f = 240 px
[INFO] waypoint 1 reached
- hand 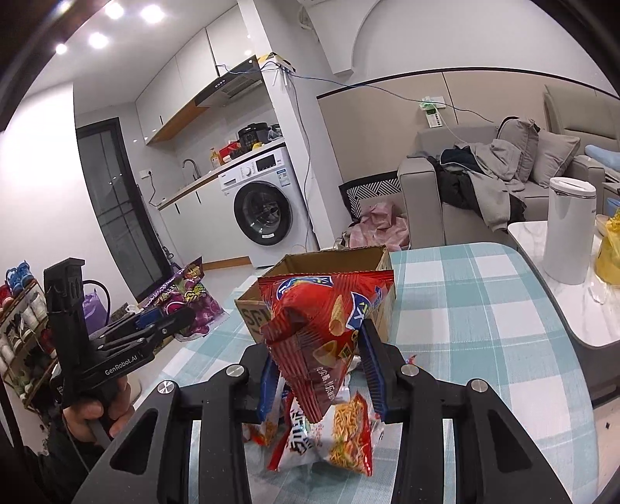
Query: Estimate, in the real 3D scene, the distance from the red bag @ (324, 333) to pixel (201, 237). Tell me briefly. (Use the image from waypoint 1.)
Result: I get 10 ft.
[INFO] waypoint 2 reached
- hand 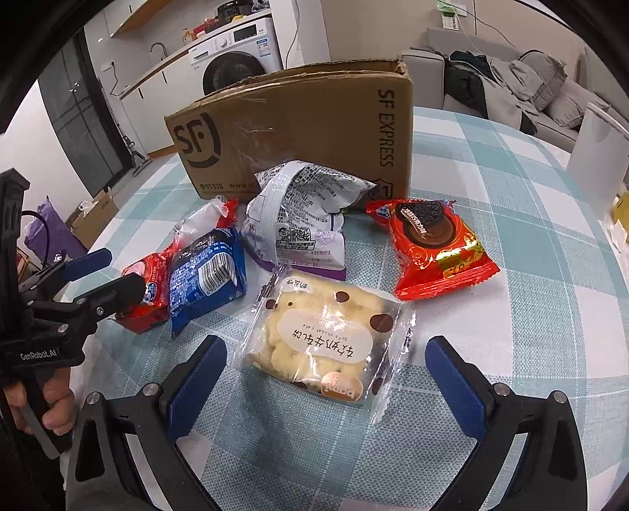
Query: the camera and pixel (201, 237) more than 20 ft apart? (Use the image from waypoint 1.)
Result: no
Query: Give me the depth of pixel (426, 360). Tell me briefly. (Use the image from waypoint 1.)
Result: Close to 1 ft.
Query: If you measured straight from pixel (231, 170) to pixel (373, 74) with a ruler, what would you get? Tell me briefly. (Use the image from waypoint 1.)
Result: About 6 ft.
